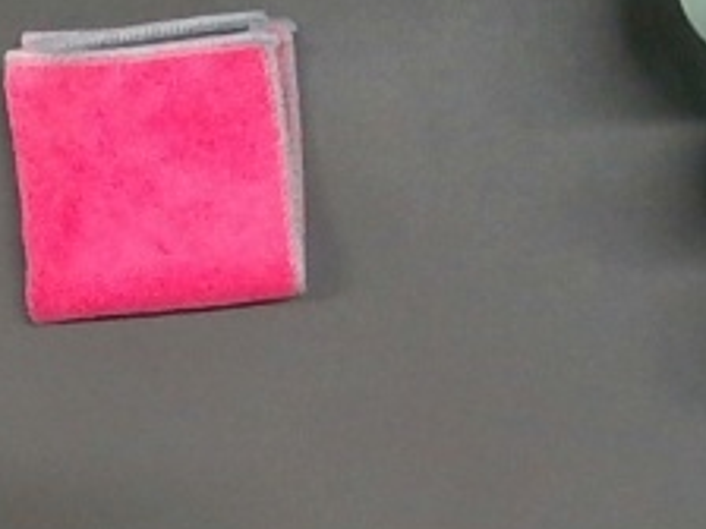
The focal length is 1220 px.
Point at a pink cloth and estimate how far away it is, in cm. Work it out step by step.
Location: (152, 171)
Edge pixels: (18, 180), (301, 154)
Span in the image = √((301 − 18)² + (180 − 154)²) = 284 px
Actual span ≈ 12.0 cm
Depth = focal length × actual span / span in the image = 1220 × 12.0 / 284 = 51.5 cm
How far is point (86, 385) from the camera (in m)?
0.556
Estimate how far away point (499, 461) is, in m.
0.558
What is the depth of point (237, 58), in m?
0.502
